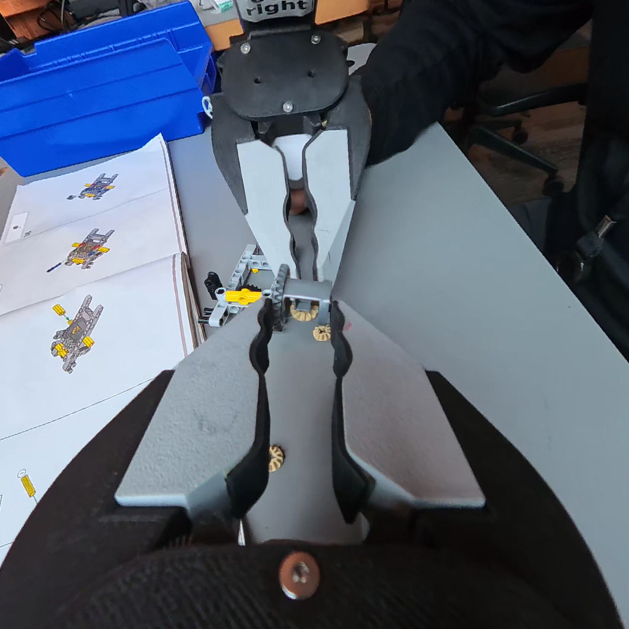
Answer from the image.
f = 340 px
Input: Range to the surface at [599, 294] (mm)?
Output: 285
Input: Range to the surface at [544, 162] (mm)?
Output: 1309
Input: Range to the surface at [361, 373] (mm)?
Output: 92
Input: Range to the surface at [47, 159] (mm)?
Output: 461
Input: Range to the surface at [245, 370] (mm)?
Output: 92
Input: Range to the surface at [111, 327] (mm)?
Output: 240
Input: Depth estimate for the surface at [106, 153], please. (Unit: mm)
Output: 467
